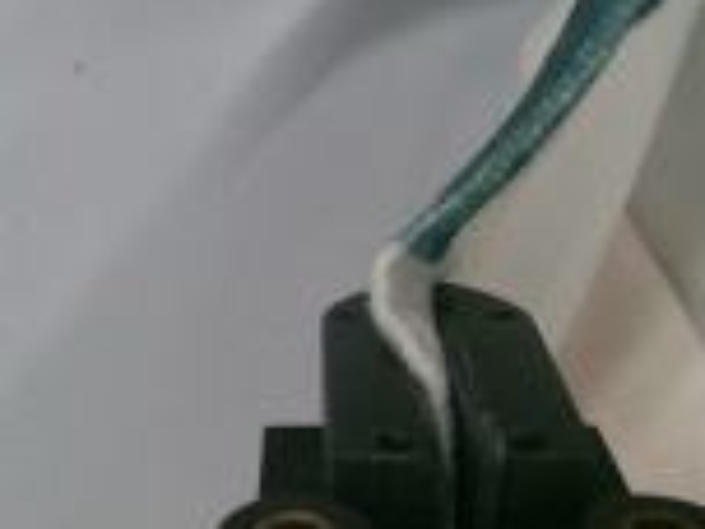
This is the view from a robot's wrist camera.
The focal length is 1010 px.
front-most of point 591,229, point 183,58	point 591,229
closest between point 44,368 and point 378,387	point 378,387
point-to-point distance point 433,503–point 44,368 (mm)	131
dist point 470,382 to point 150,104 (mm)	139
sensor-to-point 470,382 distance (mm)	88
